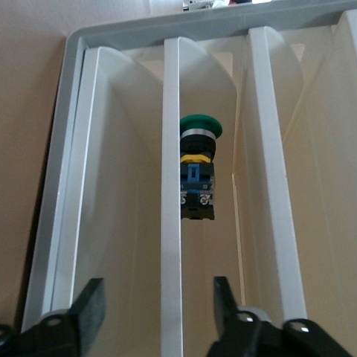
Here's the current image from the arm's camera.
### Judging by depth only, is the surface at 23,203 nearer to the viewer than the surface at 63,33? Answer yes or no.
yes

### What depth does the camera see the surface at 165,68 at, in millimetres?
223

### distance from camera to the green-capped button seen at 197,167, in millimetres?
212

### What is the direct line distance between the surface at 23,203 and the green-capped button seen at 197,167, in millimetres?
117

### Which is the more faraway one, the surface at 353,135 or the surface at 291,37?
surface at 291,37

